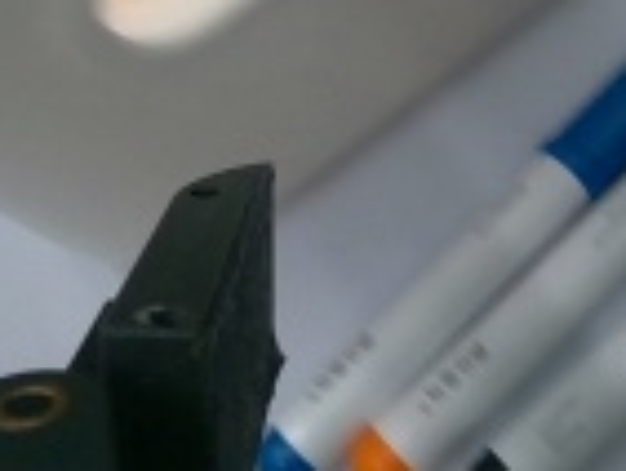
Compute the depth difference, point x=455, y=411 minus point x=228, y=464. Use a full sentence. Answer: The depth gap between point x=228, y=464 and the farther point x=455, y=411 is 0.113 m.
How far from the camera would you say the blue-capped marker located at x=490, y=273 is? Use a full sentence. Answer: The scene depth at the blue-capped marker located at x=490, y=273 is 0.201 m.
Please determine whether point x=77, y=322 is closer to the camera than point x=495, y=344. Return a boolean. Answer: false
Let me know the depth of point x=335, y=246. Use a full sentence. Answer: The depth of point x=335, y=246 is 0.225 m.
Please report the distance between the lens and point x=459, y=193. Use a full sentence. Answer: The z-distance from the camera to point x=459, y=193 is 0.221 m.
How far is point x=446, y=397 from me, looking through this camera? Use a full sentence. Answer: From where the picture was taken, point x=446, y=397 is about 0.195 m away.
